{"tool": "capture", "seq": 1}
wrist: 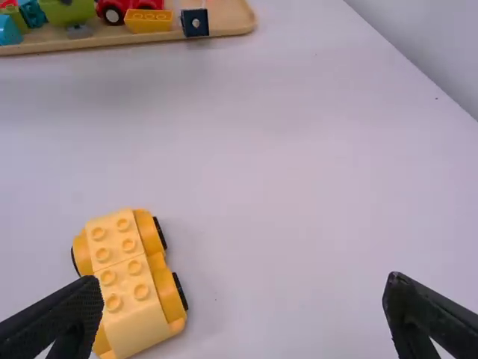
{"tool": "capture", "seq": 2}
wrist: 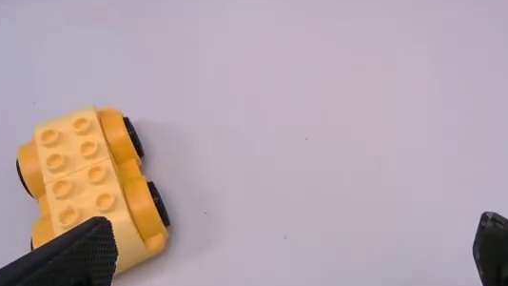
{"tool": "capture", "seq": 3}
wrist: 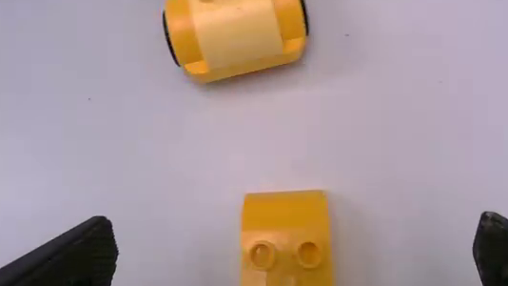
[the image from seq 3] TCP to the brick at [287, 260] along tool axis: 16 millimeters
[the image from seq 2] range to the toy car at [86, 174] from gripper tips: 132 millimeters
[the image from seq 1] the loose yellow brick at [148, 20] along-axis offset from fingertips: 382 millimeters
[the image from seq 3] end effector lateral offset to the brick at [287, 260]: 2 millimeters left
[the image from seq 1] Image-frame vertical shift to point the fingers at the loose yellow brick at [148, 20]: up
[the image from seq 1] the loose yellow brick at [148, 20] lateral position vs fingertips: 127 millimeters left
